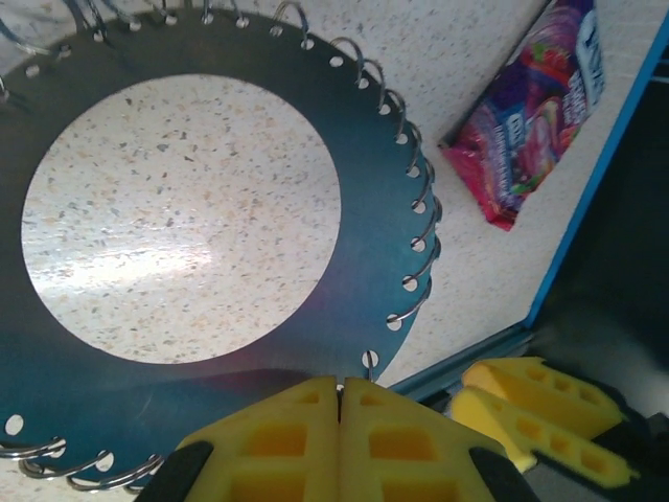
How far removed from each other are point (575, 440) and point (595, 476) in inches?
0.55

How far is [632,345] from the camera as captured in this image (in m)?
0.517

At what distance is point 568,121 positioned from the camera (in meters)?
0.311

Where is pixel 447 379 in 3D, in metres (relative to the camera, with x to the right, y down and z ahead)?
(0.134, 0.152, 0.481)

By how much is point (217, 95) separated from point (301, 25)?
0.049 m

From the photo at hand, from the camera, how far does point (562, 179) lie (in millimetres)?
426

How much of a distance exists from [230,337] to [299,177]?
3.96 inches

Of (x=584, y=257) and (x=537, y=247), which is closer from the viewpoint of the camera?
(x=537, y=247)

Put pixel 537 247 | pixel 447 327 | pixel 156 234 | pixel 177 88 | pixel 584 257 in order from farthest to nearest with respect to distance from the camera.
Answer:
1. pixel 584 257
2. pixel 537 247
3. pixel 447 327
4. pixel 156 234
5. pixel 177 88

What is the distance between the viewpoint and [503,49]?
272 mm

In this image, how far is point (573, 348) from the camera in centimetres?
57.5

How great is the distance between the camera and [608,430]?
0.564 ft

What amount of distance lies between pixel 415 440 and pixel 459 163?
9.51 inches

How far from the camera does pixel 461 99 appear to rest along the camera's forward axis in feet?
0.878

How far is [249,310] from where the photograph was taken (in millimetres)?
236

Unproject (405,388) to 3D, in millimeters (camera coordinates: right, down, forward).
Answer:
(73, 142, 419)

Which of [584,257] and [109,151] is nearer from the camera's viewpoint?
[109,151]
